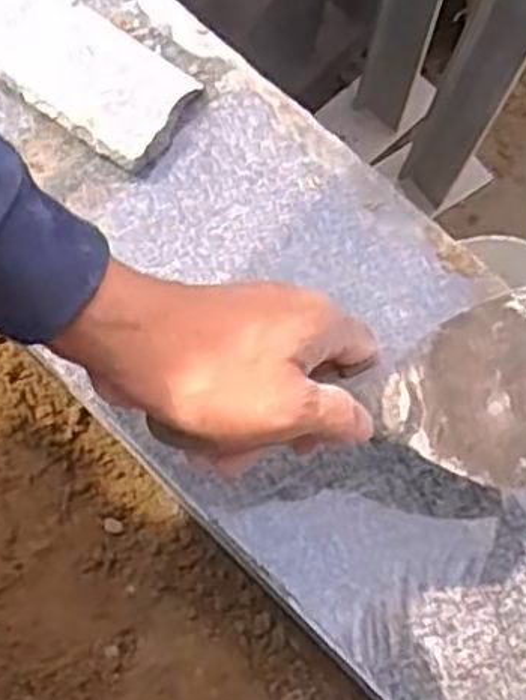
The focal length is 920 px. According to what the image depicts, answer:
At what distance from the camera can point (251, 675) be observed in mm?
561

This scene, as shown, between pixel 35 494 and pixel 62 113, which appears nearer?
pixel 62 113

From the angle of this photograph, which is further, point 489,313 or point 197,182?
point 197,182

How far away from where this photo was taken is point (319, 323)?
0.361m

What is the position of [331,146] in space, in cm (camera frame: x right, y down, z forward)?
(4.2, -12.6, 55.9)

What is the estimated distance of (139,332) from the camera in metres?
0.326

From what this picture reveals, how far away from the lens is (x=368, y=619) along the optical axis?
0.487m

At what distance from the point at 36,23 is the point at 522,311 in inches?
13.50

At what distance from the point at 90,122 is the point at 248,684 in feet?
1.130

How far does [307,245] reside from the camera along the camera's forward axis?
1.779 feet

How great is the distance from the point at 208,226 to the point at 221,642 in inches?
9.83

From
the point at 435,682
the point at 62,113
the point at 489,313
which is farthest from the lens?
the point at 62,113

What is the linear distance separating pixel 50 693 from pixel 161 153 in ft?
1.091

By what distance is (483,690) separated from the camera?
0.485 m

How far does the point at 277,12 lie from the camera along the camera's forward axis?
1.720m

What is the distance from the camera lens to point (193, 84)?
561mm

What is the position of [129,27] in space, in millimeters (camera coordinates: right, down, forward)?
(-85, -206, 573)

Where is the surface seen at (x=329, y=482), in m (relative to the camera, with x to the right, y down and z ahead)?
(0.036, 0.071, 0.505)

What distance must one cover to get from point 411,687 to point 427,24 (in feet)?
3.950

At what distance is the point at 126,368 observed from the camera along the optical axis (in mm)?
333

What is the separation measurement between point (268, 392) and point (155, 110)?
0.261 metres

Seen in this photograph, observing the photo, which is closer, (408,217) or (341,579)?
(341,579)

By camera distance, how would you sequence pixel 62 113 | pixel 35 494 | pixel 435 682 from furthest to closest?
pixel 35 494, pixel 62 113, pixel 435 682
